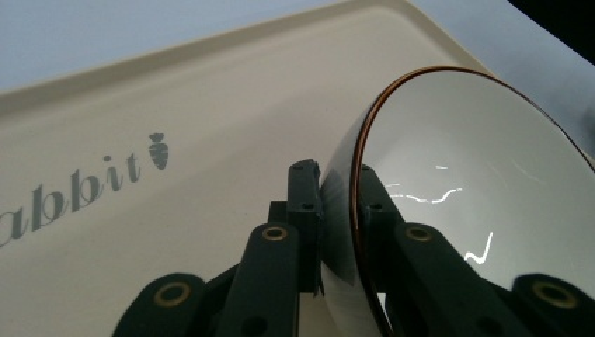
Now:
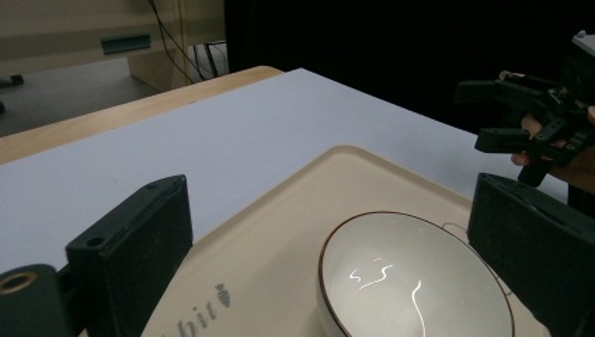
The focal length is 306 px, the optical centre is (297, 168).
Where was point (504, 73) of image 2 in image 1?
moved
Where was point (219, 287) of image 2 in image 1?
[156, 137]
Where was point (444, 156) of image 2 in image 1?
[518, 55]
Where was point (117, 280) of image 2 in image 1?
on the gripper
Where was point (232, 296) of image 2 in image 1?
[171, 156]
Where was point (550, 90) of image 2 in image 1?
out of view
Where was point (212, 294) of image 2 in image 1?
[141, 145]
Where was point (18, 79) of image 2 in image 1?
out of view
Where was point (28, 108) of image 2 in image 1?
out of view
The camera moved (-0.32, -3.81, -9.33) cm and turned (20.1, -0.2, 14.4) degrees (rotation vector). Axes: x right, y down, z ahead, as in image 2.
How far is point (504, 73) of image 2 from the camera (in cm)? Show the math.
Same point in image 1: it moved, so can't triangulate
Depth ≈ 35.2 cm
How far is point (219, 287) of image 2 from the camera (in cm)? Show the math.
Same point in image 1: (156, 137)
Lens distortion: small
Corrected for the turn = (156, 137) rotated by (-20.1, 0.2, -14.4) degrees = (161, 283)
Parallax in x = 161 - 219 = -58 px
Pixels from centre = 161 - 297 = -136 px
Depth = (focal length × move right - pixels from centre × move ahead) / parallax = (306 × (-0.32) - (-136) × (-9.33)) / (-58) = (-97.92 - 1268.88) / (-58) = -1366.8 / (-58) = 23.6 cm
